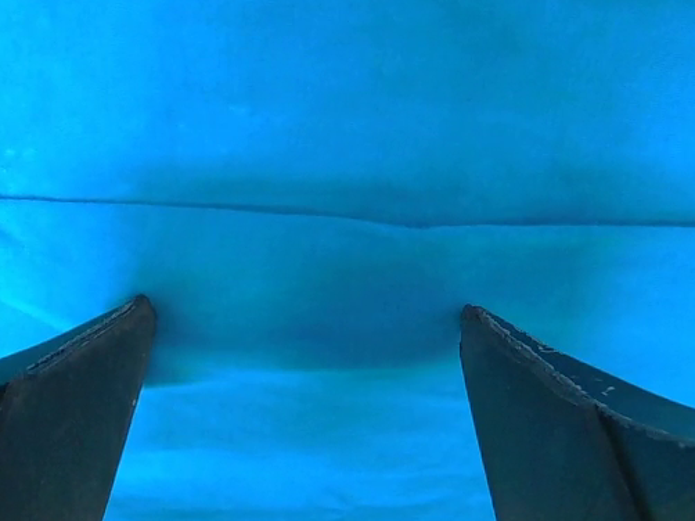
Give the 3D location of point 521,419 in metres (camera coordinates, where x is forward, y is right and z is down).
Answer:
(0.104, 0.033, 0.030)

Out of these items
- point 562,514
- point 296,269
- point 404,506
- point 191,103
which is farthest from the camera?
point 404,506

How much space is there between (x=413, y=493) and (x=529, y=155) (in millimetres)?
120

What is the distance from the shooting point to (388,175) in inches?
5.27

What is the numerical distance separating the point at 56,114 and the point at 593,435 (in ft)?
0.414

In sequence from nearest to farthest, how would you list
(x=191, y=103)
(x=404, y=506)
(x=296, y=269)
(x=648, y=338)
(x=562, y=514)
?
1. (x=562, y=514)
2. (x=191, y=103)
3. (x=296, y=269)
4. (x=648, y=338)
5. (x=404, y=506)

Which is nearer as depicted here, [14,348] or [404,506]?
[14,348]

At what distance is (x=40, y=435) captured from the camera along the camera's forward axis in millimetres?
92

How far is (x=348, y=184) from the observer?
0.134 m

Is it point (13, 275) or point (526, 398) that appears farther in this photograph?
point (13, 275)

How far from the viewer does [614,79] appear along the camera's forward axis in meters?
0.129

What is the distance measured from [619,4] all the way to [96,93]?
12.0 cm

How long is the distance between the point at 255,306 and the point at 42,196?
2.41 inches

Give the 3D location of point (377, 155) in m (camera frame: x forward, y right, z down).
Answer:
(0.131, 0.007, -0.025)

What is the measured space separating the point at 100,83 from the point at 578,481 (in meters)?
0.122

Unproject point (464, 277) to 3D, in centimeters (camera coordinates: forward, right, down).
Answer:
(15.0, 3.2, 0.5)

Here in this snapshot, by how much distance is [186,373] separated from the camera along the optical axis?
0.518ft

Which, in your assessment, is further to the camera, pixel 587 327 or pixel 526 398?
pixel 587 327

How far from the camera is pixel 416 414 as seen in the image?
170 millimetres

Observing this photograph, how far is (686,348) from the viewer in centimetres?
16.8

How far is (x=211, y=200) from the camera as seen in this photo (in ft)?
0.441

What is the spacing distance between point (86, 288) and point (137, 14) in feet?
0.237

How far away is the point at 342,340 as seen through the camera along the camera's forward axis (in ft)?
0.512
